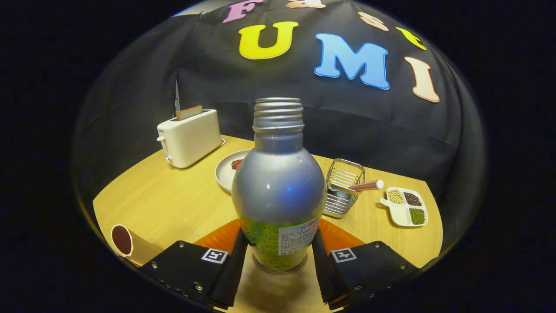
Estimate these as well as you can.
Q: Is the bottle at pixel 278,191 or is the cream toaster at pixel 191,137 the farther one from the camera?
A: The cream toaster
Q: Is the surface at 370,135 or is the striped roll at pixel 367,185 the farther one from the camera?
A: The surface at 370,135
Q: Is the pale plate at pixel 227,171 or is the surface at 292,81 the farther one from the camera?
A: The surface at 292,81
